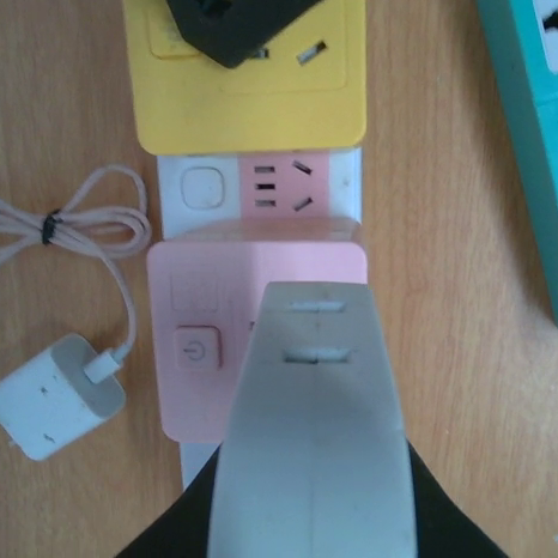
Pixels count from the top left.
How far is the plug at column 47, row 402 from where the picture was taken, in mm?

205 mm from the camera.

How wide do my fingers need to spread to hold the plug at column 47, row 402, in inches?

I'd put it at 1.6 in.

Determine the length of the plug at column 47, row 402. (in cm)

Roughly 5.9 cm at its longest.

